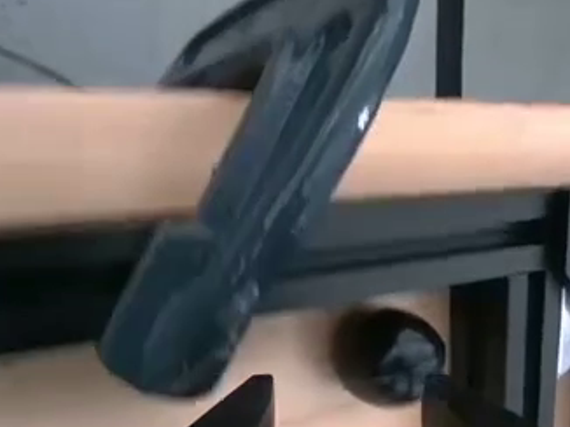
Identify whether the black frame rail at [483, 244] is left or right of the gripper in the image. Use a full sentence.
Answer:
With respect to the fingers, the black frame rail at [483, 244] is located on the right.
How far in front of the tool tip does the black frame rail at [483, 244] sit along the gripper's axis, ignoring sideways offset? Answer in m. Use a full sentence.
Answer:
The along-axis distance from the fingertips to the black frame rail at [483, 244] works out to 0.04 meters.
